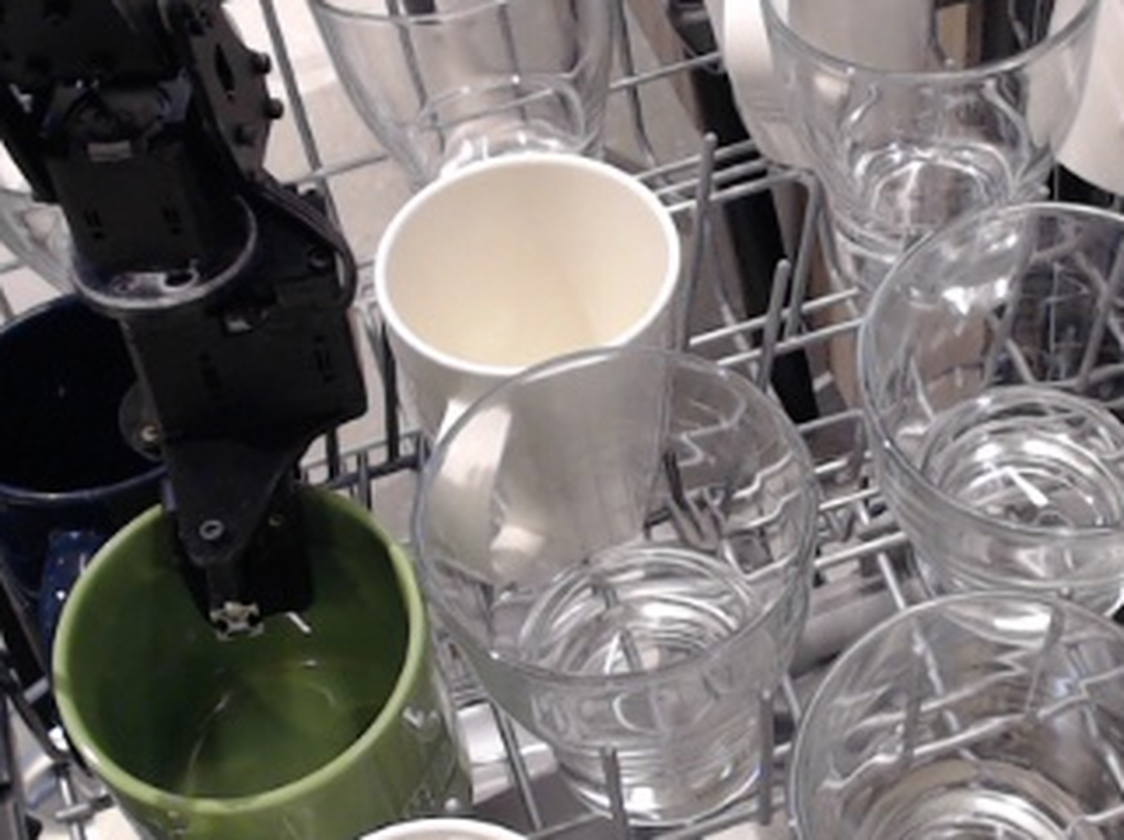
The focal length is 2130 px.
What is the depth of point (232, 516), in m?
0.462
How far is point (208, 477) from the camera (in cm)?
47.0
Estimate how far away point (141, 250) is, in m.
0.444
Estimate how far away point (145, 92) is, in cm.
43.8
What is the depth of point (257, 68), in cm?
45.8
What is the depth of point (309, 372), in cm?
47.4
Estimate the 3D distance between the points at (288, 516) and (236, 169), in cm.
9.0
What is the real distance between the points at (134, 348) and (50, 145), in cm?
5.1
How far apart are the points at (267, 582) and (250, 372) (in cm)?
6.8
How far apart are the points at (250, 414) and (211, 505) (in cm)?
2.5
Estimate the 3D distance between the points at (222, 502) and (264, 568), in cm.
5.0
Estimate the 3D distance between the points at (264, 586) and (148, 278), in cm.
9.7
